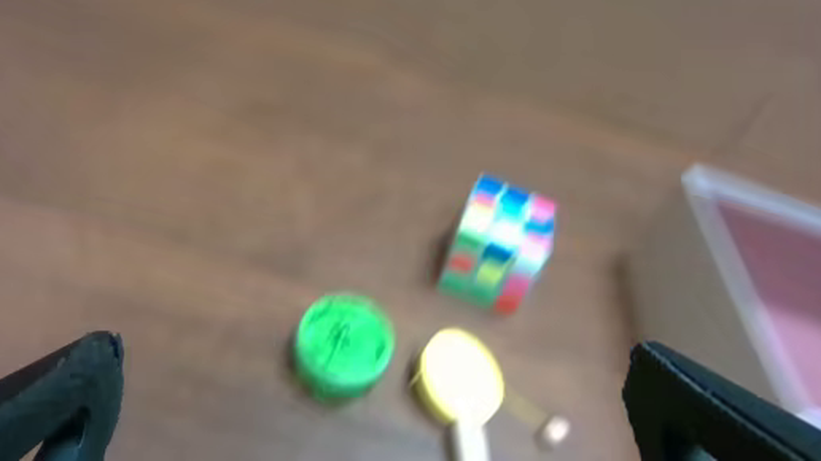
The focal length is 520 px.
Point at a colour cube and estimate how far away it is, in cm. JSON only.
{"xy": [500, 248], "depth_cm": 31.7}
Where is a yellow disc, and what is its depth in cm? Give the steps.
Pixel: (459, 382)
Opposite edges: (459, 329), (459, 417)
Apparent span = 417 − 329 = 88 px
Physical span ≈ 5.1 cm
Depth = focal length × physical span ÷ apparent span = 520 × 5.1 ÷ 88 = 30.1 cm
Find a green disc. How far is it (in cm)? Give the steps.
Pixel: (346, 331)
Opposite edges: (344, 294), (344, 398)
Apparent span = 398 − 294 = 104 px
Physical span ≈ 5.6 cm
Depth = focal length × physical span ÷ apparent span = 520 × 5.6 ÷ 104 = 28.0 cm
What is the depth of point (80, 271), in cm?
29.4
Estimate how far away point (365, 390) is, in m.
0.27
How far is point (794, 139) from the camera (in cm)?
60.5
